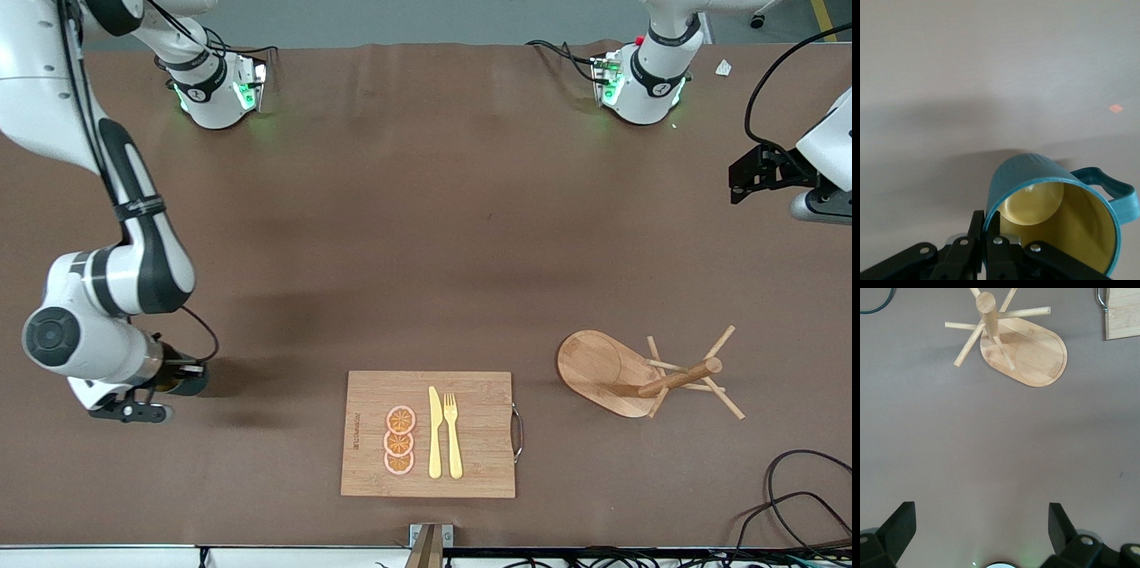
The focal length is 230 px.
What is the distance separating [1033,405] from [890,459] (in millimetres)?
428

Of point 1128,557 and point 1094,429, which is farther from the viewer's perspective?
point 1094,429

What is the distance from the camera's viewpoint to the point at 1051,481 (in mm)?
640

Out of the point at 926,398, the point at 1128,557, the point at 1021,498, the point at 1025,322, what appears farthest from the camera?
the point at 1021,498

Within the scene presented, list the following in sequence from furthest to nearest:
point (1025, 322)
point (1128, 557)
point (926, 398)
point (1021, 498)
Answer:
1. point (1021, 498)
2. point (926, 398)
3. point (1025, 322)
4. point (1128, 557)

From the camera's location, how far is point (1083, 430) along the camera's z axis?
60.6 centimetres

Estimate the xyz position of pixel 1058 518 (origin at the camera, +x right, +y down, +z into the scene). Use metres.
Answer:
(0.033, 0.051, 0.127)

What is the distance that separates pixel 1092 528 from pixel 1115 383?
1.385 ft

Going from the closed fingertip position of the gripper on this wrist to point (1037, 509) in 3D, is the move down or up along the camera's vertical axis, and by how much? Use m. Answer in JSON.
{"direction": "down", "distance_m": 0.176}

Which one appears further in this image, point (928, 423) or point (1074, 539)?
point (928, 423)

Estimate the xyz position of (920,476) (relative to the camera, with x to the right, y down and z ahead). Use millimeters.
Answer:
(-228, 141, 645)

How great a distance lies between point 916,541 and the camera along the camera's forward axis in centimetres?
69.4

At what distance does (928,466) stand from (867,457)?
0.177 meters

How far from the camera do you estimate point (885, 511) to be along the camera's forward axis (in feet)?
2.207

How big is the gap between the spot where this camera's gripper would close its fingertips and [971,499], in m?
0.519

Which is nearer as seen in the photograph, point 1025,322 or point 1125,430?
point 1025,322

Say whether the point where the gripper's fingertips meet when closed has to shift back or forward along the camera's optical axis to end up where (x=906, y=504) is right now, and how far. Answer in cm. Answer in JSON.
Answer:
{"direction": "back", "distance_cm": 2.0}

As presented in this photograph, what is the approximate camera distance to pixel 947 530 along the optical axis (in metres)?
0.682

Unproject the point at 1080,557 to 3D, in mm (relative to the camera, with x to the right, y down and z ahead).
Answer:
(34, 54, 94)

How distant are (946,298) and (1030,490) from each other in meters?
0.546

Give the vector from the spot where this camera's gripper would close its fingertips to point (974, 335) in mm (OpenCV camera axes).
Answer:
(-24, -197, 160)

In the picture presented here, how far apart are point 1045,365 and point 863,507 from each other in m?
0.667

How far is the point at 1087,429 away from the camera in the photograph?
605mm

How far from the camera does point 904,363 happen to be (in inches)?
22.72

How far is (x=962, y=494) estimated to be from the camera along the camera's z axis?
65.4 centimetres

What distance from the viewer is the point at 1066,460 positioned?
2.051 ft

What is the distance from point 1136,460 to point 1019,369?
404 mm
